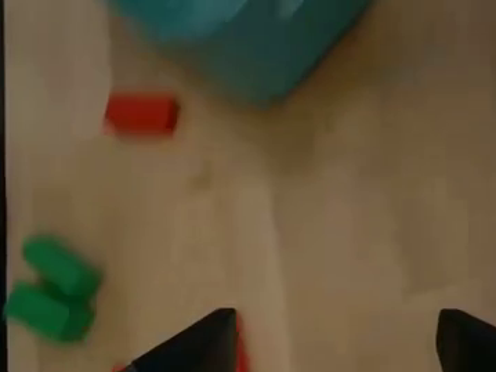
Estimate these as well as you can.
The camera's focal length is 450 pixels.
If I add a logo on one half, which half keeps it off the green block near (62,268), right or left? Right.
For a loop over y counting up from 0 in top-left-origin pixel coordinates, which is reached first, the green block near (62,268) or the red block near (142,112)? The red block.
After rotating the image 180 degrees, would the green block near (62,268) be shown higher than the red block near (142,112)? Yes.
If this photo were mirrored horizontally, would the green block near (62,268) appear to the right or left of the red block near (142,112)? Right.
